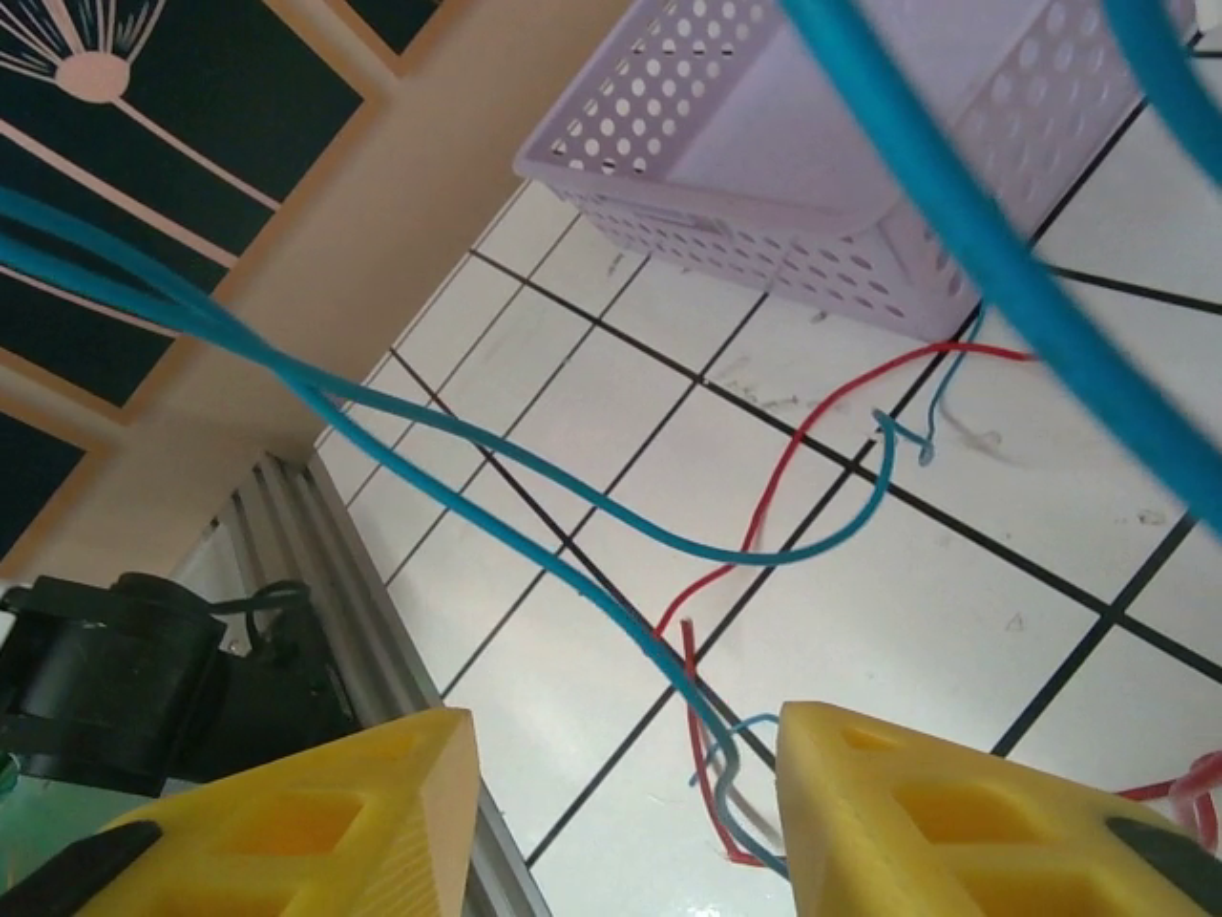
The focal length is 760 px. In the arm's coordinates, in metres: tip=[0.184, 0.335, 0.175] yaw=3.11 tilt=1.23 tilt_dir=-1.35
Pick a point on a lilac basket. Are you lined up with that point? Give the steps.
Lilac basket: pixel (701, 138)
Going straight down, the gripper lands at: (998, 915)
Offset right in the image ≈ -0.034 m
Offset up in the image ≈ 0.412 m
Image right, in the arm's axes = (cos(yaw), sin(yaw)) = (cos(3.11), sin(3.11)) = (-1.000, 0.032)
Image up, in the arm's axes = (-sin(yaw), cos(yaw)) = (-0.032, -1.000)
Move = offset right · image right + offset up · image up = -0.034 · (-1.000, 0.032) + 0.412 · (-0.032, -1.000) = (0.021, -0.413) m
Goal = tip + move = (0.184, 0.335) + (0.021, -0.413) = (0.205, -0.078) m
Length of the move = √(0.021² + (-0.413)²) = 0.414 m
Lined up (within 0.02 m)? 0.414 ≥ 0.02, so no
